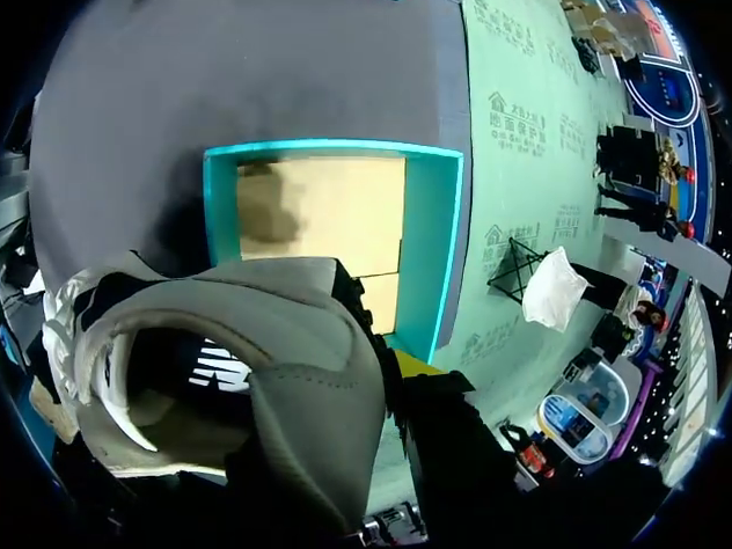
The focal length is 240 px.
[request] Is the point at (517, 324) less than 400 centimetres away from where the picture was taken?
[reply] yes
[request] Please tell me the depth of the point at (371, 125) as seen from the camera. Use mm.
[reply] 348 millimetres
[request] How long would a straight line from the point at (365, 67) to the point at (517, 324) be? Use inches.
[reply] 104.5 inches
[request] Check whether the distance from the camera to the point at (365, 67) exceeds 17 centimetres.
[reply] yes
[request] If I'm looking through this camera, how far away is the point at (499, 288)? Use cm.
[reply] 176.6 centimetres
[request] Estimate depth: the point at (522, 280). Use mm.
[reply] 1894 millimetres
